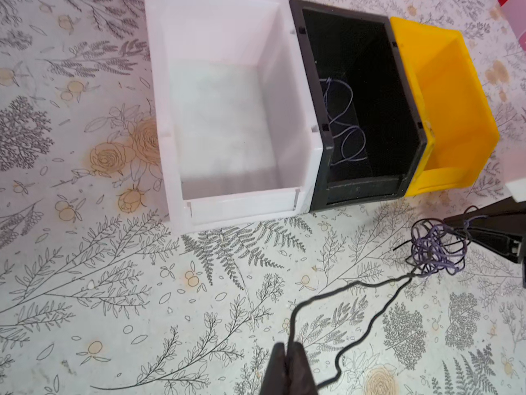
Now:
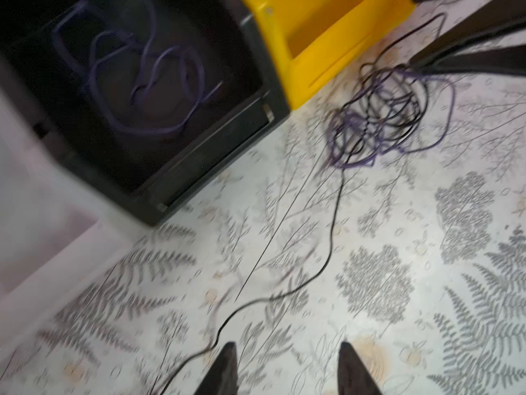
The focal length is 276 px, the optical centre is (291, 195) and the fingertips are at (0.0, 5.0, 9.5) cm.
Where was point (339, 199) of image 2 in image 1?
[400, 264]
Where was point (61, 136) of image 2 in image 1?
[329, 136]
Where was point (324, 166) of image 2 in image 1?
[397, 239]
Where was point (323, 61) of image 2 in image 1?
[428, 182]
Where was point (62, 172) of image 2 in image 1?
[319, 152]
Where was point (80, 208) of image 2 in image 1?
[305, 174]
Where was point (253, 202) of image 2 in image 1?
[352, 235]
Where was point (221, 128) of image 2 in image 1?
[374, 181]
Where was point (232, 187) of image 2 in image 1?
[343, 218]
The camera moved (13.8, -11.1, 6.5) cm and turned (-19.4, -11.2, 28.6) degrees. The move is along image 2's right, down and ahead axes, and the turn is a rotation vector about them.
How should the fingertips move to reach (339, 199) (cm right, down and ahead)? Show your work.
In image 1: (400, 264)
Lens distortion: small
Corrected for the turn = (400, 264) rotated by (19.4, 11.2, -28.6) degrees = (467, 93)
Disparity in x = 467 - 339 = 128 px
Pixels from centre = 467 - 291 = 176 px
Depth = (focal length * move right - pixels from centre * move ahead) / disparity = (276 * 13.8 - 176 * 6.5) / 128 = (3808.8 - 1144) / 128 = 2664.8 / 128 = 20.8 cm
Right of the camera = (x - centre x) * depth / focal length = (339 - 291) * 20.8 / 276 = 3.6 cm
Down from the camera = (y - centre y) * depth / focal length = (199 - 195) * 20.8 / 276 = 0.3 cm
Offset = (right, down, depth) - fingertips = (3.6, 0.3, 20.8) - (0.0, 5.0, 9.5) = (3.6, -4.7, 11.3) cm
Between the fingers? no
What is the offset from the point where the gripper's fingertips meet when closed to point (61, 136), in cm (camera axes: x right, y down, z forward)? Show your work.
In image 1: (329, 136)
Lens distortion: small
Corrected for the turn = (329, 136) rotated by (19.4, 11.2, -28.6) degrees = (328, -4)
Disparity in x = 328 - 61 = 267 px
Pixels from centre = 328 - 291 = 37 px
Depth = (focal length * move right - pixels from centre * move ahead) / disparity = (276 * 13.8 - 37 * 6.5) / 267 = (3808.8 - 240.5) / 267 = 3568.3 / 267 = 13.4 cm
Right of the camera: about -11.2 cm
Down from the camera: about -2.7 cm
Offset = (right, down, depth) - fingertips = (-11.2, -2.7, 13.4) - (0.0, 5.0, 9.5) = (-11.2, -7.7, 3.9) cm
Between the fingers? no
